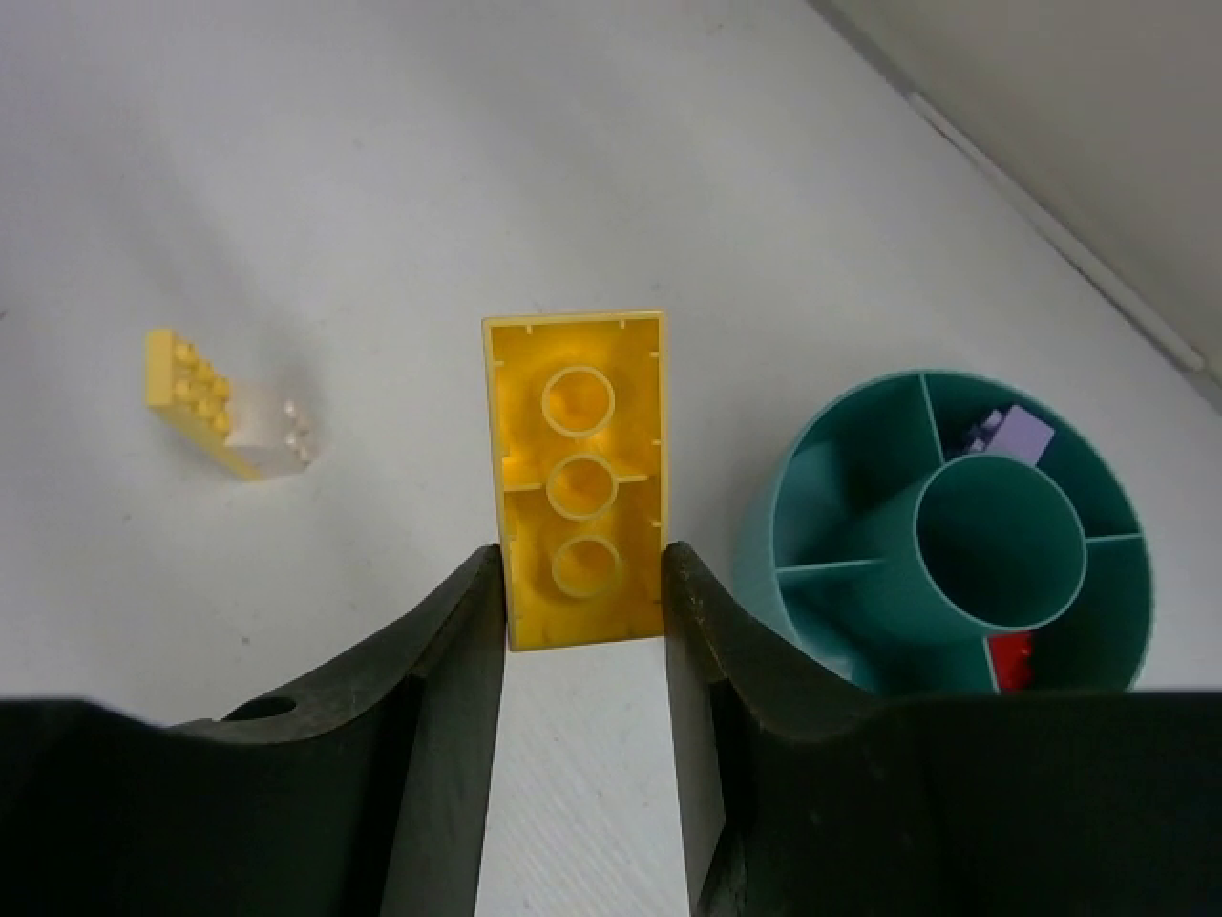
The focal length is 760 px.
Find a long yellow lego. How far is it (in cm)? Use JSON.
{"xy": [575, 381], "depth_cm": 13.4}
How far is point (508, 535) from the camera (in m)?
0.138
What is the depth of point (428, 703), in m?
0.084
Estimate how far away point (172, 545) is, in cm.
35.3
